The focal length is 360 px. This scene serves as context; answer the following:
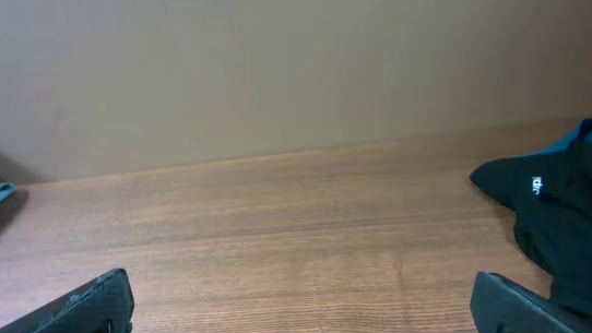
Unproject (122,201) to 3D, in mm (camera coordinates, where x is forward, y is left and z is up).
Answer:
(571, 273, -55)

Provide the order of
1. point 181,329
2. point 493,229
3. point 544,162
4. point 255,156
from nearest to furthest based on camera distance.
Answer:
point 181,329, point 493,229, point 544,162, point 255,156

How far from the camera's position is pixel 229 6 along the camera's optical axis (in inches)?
20.43

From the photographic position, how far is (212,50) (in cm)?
55.4

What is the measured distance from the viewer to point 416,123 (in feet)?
1.97

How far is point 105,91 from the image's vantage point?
1.950 feet

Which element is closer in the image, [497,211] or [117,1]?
[497,211]

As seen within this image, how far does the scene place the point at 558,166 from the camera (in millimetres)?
404

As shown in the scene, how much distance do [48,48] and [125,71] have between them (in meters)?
0.12

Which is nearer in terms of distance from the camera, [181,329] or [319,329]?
[319,329]

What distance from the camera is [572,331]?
0.06 metres

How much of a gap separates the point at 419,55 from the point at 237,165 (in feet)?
1.15

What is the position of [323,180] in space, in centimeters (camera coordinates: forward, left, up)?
(52.9, -4.2, -2.1)

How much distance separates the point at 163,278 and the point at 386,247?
0.24 metres

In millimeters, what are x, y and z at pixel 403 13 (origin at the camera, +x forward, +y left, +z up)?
(512, -160, 227)

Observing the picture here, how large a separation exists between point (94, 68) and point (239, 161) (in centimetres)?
27.6

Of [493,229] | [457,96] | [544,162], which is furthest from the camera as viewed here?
[457,96]

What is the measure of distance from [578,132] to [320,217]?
370mm

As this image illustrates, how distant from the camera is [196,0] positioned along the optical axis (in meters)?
0.52

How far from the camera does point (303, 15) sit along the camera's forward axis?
0.52 meters

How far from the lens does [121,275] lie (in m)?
0.09

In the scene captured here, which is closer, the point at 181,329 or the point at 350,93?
the point at 181,329

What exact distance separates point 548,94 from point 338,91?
35.1 centimetres
